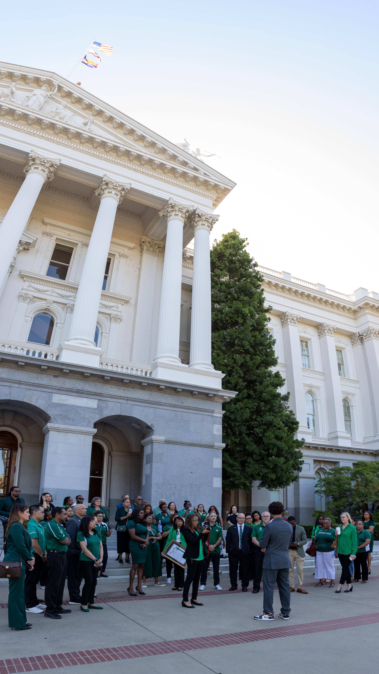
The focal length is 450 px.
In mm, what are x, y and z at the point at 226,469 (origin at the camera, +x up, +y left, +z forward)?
(-6337, -1781, 21391)

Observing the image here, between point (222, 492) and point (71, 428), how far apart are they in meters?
9.97

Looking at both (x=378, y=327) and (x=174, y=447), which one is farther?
(x=378, y=327)

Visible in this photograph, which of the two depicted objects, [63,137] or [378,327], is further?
[378,327]

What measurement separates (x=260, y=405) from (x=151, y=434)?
7.12 m

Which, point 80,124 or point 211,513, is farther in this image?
point 80,124

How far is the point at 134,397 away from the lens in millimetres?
18203

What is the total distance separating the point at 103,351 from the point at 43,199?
37.9 feet

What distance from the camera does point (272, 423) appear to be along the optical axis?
2278 centimetres

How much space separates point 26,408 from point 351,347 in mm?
30845

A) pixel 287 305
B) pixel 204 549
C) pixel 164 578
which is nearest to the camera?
pixel 204 549

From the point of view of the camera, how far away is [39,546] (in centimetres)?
786

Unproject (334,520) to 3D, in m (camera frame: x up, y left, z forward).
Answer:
(-11.34, -8.97, 27.72)

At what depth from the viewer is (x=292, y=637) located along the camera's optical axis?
687 centimetres

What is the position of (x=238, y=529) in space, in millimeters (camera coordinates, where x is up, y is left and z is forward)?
(-4952, -1246, 11508)

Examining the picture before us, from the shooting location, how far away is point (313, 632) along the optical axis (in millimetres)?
7223

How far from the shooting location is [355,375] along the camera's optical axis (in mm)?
39156

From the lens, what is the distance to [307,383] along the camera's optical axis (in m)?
36.1

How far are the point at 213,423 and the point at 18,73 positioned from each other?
1958 centimetres

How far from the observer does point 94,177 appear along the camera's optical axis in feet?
74.8

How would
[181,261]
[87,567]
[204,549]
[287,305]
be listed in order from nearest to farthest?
[87,567]
[204,549]
[181,261]
[287,305]

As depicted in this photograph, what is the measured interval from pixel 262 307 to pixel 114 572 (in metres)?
18.3

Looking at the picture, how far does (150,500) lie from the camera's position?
17.0 meters
